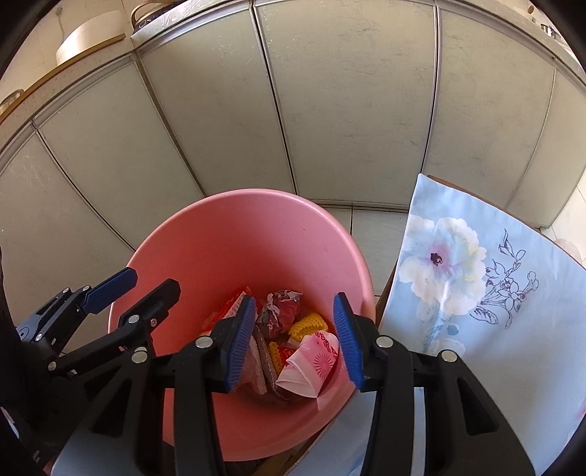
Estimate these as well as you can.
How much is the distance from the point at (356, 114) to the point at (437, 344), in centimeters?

Around 53.8 centimeters.

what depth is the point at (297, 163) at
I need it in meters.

About 0.658 meters from the camera.

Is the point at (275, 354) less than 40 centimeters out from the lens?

yes

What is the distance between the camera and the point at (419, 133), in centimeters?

Its depth is about 47.2 centimeters.

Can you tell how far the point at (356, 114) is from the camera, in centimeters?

Its depth is about 48.3 centimeters.

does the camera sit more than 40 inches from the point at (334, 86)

no

